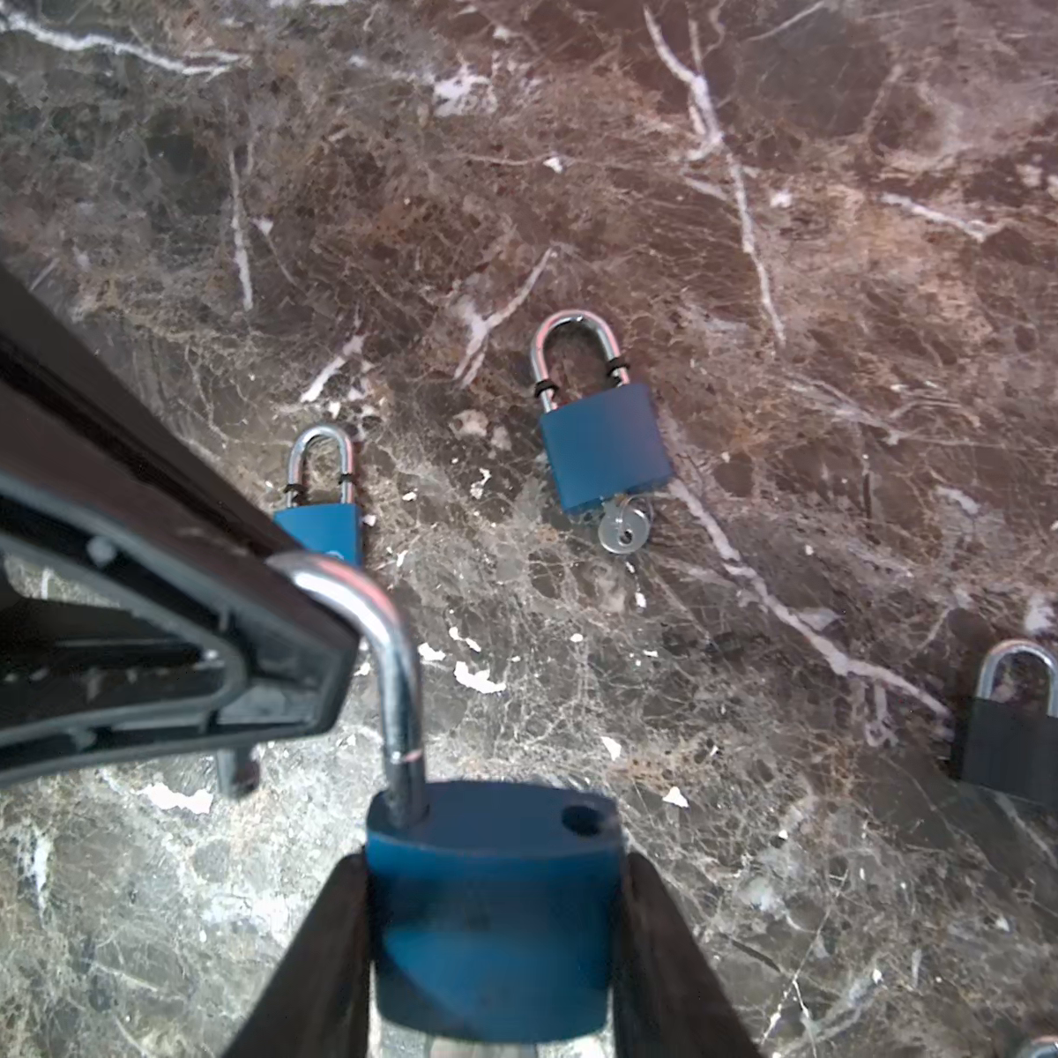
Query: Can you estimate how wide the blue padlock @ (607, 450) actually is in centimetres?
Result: 4.4
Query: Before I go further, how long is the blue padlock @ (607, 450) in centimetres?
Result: 10.1
